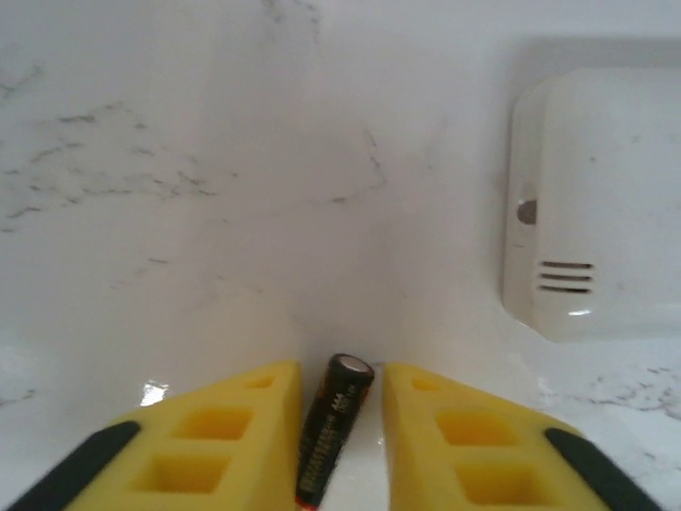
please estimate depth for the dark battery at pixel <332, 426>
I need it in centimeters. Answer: around 9 centimeters
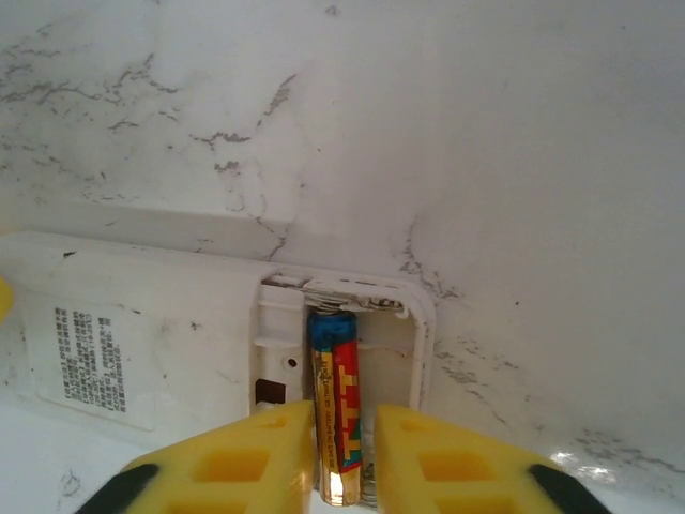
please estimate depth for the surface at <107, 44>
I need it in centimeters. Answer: around 11 centimeters
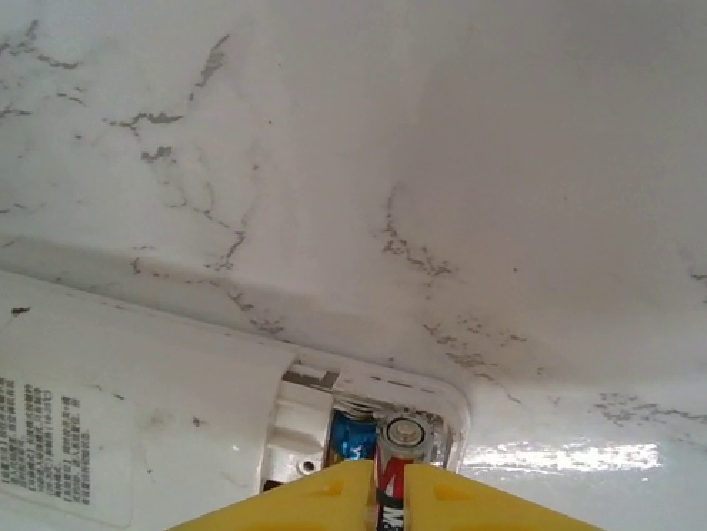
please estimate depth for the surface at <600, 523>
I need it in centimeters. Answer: around 11 centimeters
